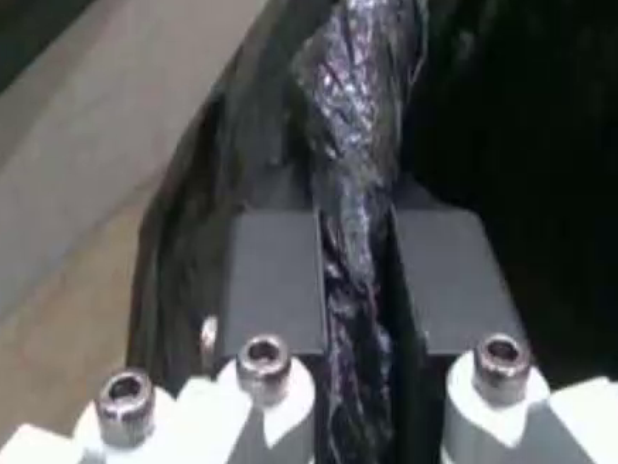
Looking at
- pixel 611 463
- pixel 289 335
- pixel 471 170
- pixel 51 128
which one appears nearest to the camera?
pixel 611 463

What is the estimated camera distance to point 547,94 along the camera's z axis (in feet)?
0.632

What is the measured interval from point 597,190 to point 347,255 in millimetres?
129

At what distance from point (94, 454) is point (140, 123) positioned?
1.747 feet

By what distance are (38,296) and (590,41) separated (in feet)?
1.587

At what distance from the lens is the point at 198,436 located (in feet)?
0.261

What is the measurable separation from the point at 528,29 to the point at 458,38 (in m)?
0.023

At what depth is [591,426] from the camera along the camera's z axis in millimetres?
79

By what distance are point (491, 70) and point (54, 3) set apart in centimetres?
33.5

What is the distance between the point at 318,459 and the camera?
98 mm

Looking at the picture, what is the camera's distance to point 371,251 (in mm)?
115

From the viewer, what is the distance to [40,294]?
0.563 m

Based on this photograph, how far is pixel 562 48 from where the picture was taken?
185 mm

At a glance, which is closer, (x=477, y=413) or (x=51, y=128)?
(x=477, y=413)

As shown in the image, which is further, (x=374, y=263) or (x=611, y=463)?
(x=374, y=263)

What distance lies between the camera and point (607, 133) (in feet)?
0.668

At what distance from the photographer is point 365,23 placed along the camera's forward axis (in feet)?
0.420

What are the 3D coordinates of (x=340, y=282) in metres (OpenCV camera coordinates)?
(0.005, 0.006, 0.113)

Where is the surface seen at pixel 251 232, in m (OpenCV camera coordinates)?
(-0.010, 0.000, 0.114)

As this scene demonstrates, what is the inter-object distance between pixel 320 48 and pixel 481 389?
0.057 meters

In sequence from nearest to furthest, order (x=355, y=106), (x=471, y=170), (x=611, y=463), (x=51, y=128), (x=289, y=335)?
1. (x=611, y=463)
2. (x=289, y=335)
3. (x=355, y=106)
4. (x=471, y=170)
5. (x=51, y=128)

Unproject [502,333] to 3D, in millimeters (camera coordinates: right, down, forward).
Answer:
(27, 10, 97)
